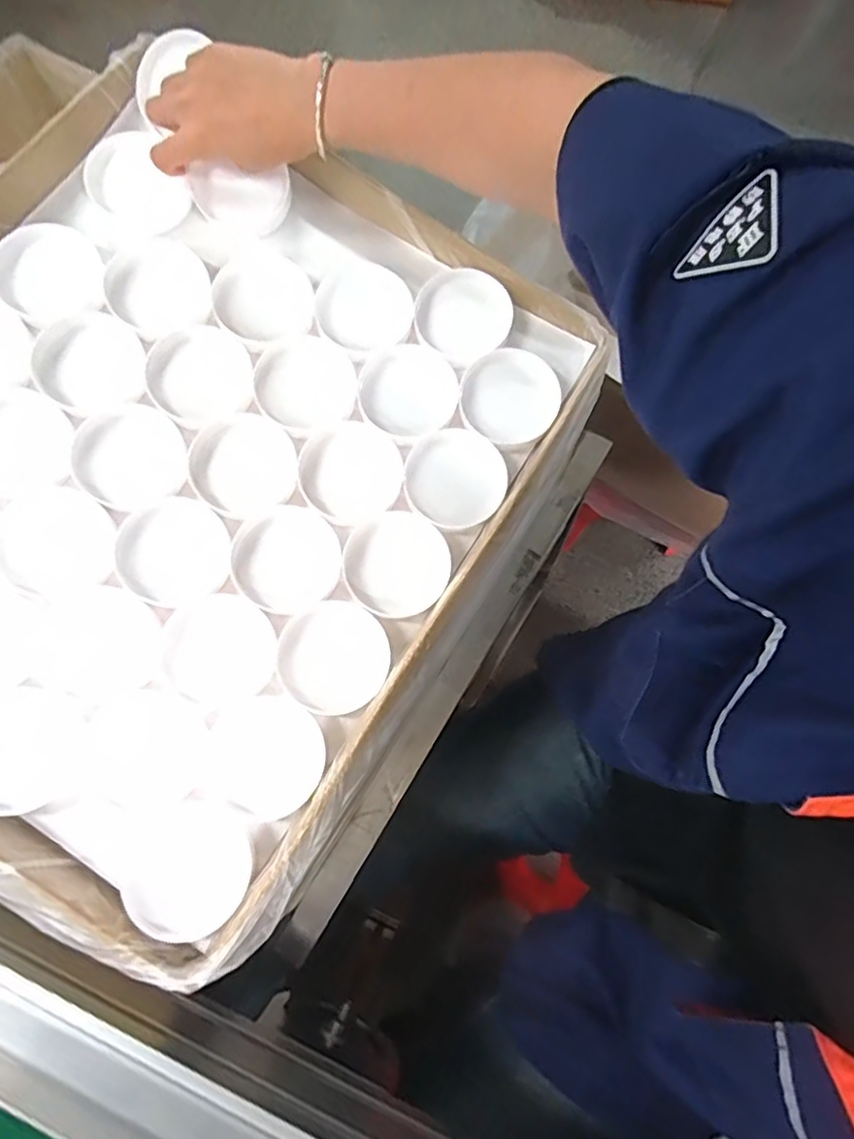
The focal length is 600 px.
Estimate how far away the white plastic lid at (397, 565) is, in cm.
43.8
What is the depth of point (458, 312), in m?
0.47
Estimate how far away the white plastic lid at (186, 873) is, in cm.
38.1
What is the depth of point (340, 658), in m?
0.41
